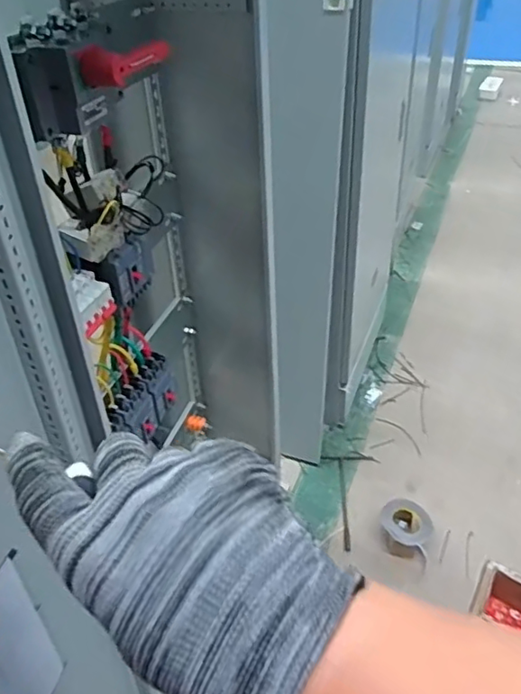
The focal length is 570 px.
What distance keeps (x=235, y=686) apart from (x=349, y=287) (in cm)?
133.9

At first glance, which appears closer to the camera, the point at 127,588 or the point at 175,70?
the point at 127,588

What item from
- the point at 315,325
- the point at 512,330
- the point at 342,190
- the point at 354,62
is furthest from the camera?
the point at 512,330

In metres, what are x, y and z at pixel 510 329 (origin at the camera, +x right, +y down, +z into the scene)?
(0.908, -0.084, 2.141)

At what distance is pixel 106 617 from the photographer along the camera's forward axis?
21.7 cm

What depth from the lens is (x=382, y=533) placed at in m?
1.572

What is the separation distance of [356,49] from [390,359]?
1.181m

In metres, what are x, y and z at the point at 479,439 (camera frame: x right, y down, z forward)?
(0.645, 0.253, 1.794)

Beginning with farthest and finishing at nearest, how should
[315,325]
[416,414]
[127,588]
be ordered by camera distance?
[416,414] → [315,325] → [127,588]

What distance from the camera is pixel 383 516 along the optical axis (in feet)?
5.188

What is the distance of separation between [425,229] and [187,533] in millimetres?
2718

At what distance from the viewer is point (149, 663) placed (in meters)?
0.219

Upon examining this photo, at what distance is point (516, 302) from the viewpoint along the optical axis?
2.262 meters

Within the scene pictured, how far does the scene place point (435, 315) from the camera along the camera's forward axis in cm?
223.7

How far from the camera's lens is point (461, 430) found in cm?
181.8

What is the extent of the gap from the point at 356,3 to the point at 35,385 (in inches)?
38.82

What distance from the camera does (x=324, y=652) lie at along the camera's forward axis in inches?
8.49

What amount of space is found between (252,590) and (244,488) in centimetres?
3.5

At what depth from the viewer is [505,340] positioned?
2102 mm

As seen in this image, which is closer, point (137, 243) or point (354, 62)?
point (137, 243)

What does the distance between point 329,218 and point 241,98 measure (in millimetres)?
474

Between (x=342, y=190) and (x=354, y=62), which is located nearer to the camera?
(x=354, y=62)

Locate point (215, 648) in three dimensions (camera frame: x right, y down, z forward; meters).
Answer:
(-0.015, 0.099, 0.215)
